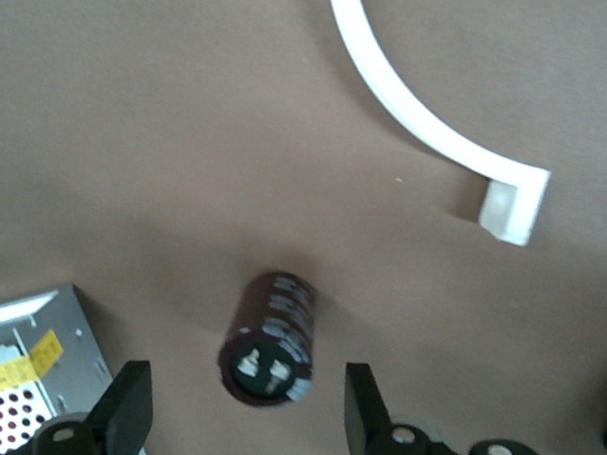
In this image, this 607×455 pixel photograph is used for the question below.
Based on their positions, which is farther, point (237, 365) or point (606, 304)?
point (606, 304)

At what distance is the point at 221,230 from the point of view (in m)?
0.192

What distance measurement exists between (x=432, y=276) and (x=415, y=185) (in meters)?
0.036

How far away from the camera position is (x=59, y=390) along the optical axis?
17.8 centimetres

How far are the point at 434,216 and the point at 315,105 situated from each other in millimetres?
59

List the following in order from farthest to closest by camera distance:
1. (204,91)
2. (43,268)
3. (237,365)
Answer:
(43,268) → (204,91) → (237,365)

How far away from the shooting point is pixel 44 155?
186 mm

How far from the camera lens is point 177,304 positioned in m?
0.202

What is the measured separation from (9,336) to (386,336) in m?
0.140

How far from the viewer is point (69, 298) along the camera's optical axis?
199 mm

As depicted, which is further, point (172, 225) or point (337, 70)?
point (172, 225)

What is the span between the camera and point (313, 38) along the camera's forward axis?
0.169 meters

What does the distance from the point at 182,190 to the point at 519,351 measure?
0.472ft

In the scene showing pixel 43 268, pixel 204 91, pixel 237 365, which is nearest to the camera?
pixel 237 365

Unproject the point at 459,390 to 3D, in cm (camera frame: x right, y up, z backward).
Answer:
(6.2, -6.5, -20.7)

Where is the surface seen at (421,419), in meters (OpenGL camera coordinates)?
(0.048, -0.078, -0.210)

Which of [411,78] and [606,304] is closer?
[411,78]

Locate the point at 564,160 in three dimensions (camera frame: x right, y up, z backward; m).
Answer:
(0.090, 0.023, -0.177)

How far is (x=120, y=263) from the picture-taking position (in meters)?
0.198

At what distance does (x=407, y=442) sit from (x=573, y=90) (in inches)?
5.04

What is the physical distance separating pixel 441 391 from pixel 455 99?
11.5cm

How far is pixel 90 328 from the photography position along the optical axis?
207mm

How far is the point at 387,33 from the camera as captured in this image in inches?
6.58
